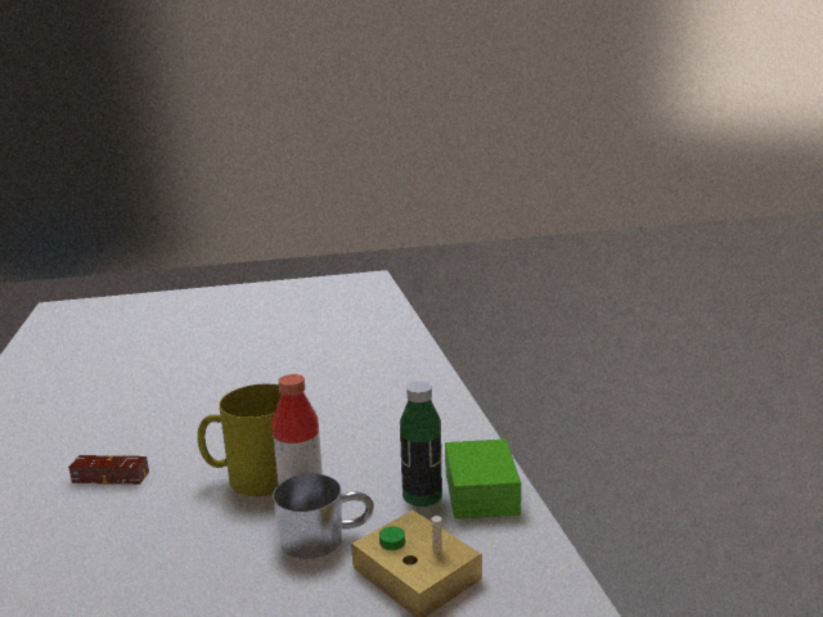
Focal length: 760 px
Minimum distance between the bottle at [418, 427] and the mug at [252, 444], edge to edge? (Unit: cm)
14 cm.

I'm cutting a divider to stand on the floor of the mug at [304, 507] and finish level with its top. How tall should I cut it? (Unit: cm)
6 cm.

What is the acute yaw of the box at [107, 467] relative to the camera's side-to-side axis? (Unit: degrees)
4°.

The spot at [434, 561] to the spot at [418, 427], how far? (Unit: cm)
16 cm.

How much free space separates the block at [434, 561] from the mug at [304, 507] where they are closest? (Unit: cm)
3 cm.

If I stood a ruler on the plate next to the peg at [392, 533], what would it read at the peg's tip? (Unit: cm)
1 cm.

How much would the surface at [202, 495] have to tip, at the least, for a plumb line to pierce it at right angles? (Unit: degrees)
0°.

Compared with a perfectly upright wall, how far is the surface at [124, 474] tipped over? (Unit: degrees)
0°.

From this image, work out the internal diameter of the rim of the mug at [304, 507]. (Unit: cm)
7 cm.

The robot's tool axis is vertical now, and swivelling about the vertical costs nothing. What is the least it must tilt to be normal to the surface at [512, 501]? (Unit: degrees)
90°.

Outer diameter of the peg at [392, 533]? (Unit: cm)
3 cm.

